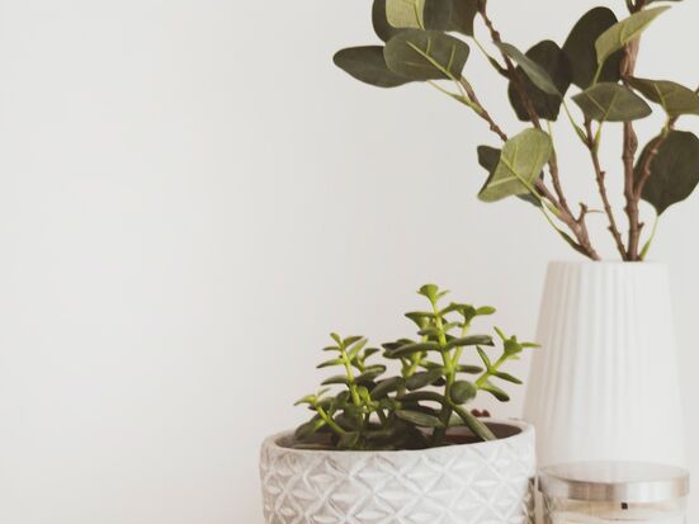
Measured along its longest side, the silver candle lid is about 0.08m.
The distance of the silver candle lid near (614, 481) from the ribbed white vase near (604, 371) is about 0.11m.
